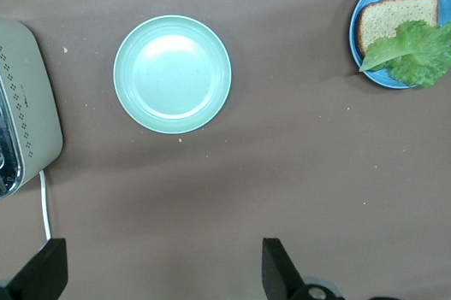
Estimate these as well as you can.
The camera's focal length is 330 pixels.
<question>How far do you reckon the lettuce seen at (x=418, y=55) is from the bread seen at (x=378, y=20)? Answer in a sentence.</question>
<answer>The estimated distance from the bread seen at (x=378, y=20) to the lettuce seen at (x=418, y=55) is 3.5 in.</answer>
